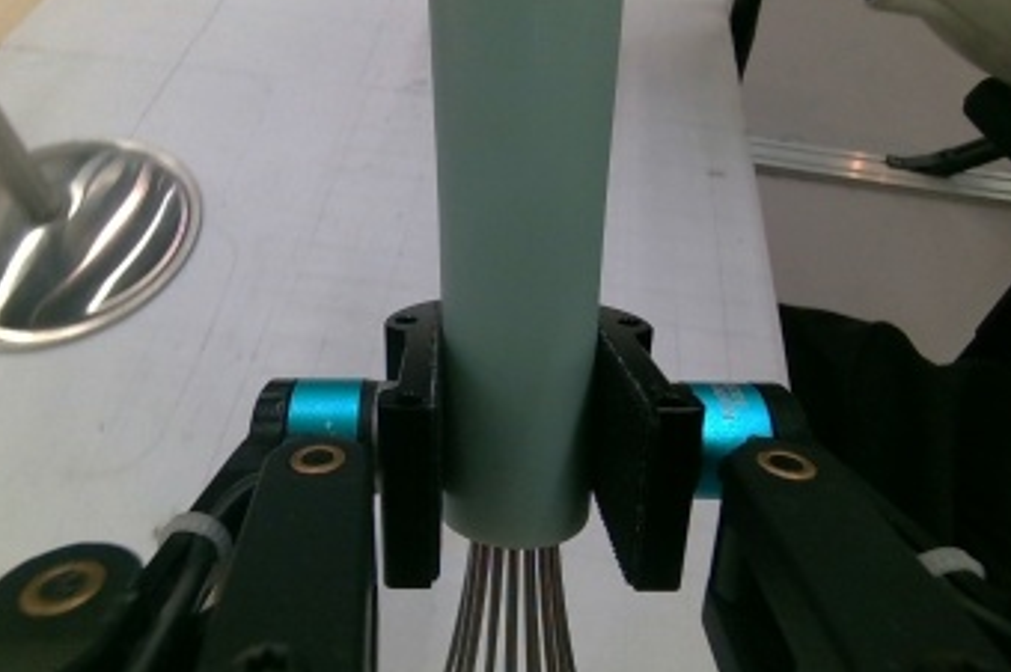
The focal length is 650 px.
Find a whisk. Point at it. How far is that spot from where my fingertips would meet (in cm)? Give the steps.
Where the fingertips would meet: pixel (504, 370), depth ≈ 11.4 cm
Whisk: pixel (512, 608), depth ≈ 9.0 cm
Forward = object depth - fingertip depth = 9.0 - 11.4 = -2.4 cm
Right of the fingertips ≈ -0.1 cm
Down from the fingertips ≈ 3.2 cm
Straight-line distance = √(forward² + right² + down²) = √((-2.4)² + (-0.1)² + 3.2²) = 4.0 cm
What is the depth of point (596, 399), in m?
0.10
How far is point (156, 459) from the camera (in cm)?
27.5
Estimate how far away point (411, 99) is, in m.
0.41
